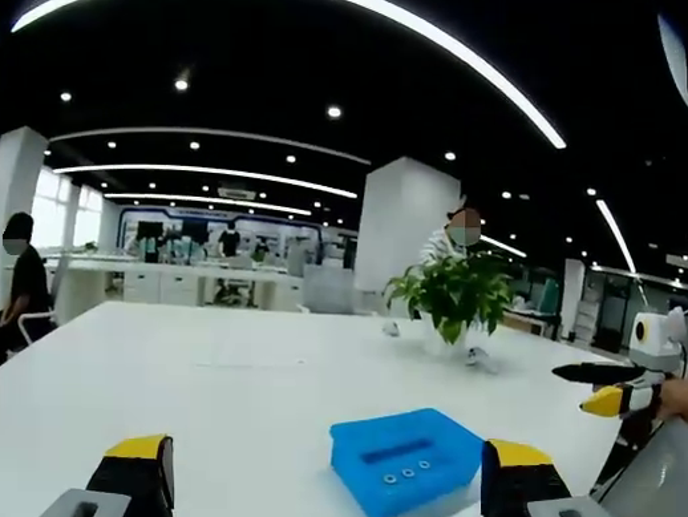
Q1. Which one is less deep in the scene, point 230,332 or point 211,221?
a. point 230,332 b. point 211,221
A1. a

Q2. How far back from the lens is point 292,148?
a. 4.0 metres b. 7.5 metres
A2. a

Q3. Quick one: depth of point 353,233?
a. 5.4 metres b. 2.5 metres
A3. a

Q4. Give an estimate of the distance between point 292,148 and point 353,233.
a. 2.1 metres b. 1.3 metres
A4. a

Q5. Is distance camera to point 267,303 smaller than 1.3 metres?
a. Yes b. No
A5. b

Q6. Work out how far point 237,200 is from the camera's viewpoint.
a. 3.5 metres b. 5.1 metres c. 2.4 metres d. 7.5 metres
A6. b

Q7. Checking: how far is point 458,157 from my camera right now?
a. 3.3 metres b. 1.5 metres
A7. a

